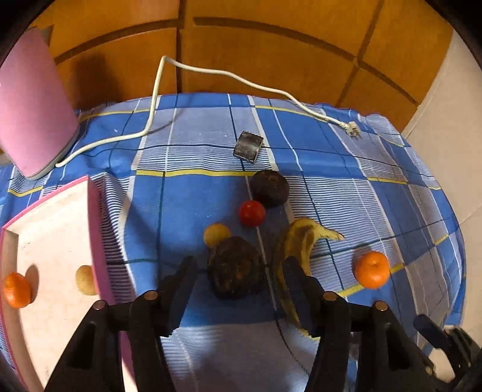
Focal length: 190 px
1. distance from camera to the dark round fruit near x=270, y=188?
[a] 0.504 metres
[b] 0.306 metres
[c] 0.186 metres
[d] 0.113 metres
c
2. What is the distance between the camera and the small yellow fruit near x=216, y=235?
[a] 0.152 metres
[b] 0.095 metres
a
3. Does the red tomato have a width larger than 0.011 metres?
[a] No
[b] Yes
b
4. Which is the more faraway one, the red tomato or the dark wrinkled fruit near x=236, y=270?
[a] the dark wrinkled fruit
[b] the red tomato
b
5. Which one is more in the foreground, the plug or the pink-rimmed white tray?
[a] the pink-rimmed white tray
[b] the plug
a
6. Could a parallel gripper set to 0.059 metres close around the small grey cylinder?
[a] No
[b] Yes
b
